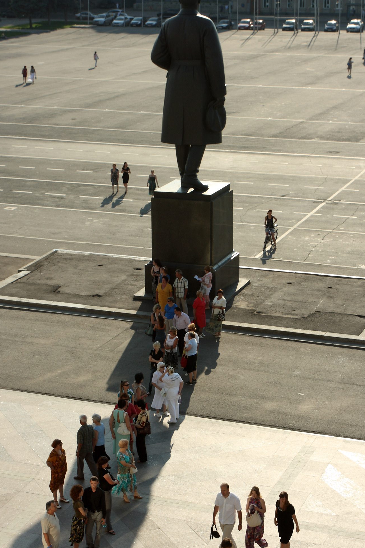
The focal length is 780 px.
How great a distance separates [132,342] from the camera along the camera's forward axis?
18.1 meters

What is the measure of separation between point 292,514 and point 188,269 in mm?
10268

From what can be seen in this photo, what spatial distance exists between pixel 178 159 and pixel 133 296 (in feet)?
12.3

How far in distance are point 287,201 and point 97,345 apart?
14987 millimetres

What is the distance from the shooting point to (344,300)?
2009 centimetres

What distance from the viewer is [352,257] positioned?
24.2 m

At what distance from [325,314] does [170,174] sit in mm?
16546

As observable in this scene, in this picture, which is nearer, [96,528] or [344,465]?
[96,528]

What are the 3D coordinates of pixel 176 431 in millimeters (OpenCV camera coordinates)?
(-103, 2870, 14141)

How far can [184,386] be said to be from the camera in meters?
16.0

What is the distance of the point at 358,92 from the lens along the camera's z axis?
175ft

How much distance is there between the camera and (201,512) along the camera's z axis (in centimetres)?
1158

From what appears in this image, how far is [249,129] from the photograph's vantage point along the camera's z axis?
4370cm

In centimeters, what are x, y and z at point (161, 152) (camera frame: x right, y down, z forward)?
(-107, -606, 3892)

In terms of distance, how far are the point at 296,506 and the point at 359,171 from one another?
25.3 metres

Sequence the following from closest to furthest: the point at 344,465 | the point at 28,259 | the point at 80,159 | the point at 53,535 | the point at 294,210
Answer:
the point at 53,535
the point at 344,465
the point at 28,259
the point at 294,210
the point at 80,159

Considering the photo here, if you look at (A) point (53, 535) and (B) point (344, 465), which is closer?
(A) point (53, 535)

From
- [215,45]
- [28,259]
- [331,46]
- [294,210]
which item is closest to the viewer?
[215,45]

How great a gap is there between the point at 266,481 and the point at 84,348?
661 centimetres

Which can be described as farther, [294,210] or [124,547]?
[294,210]

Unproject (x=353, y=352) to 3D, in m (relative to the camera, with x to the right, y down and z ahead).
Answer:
(3.81, 1.74, 17.38)

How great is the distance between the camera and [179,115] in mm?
19209

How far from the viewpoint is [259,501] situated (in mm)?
10254
